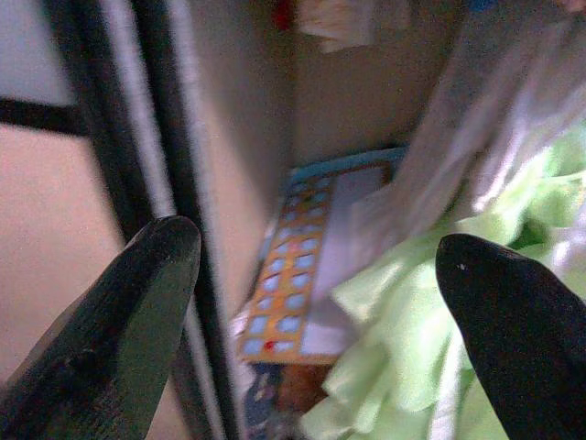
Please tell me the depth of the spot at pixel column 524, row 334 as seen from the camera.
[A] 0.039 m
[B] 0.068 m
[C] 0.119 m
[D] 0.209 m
B

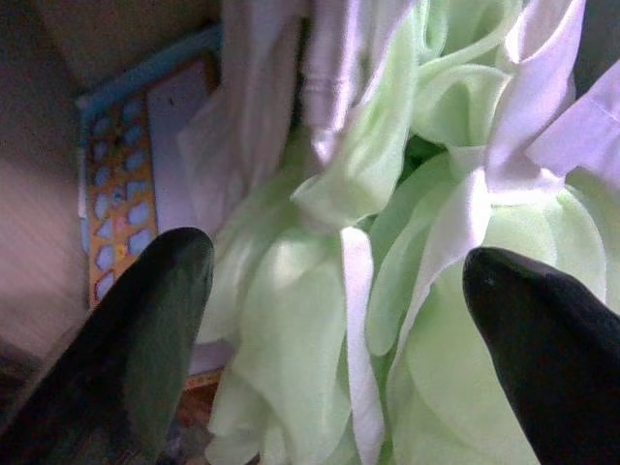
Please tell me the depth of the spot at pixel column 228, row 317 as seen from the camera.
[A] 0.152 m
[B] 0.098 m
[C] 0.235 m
C

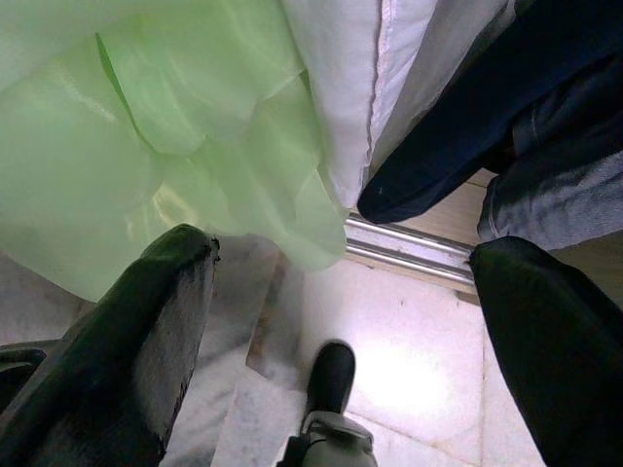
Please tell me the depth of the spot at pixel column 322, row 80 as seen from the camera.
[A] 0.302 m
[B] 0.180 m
B

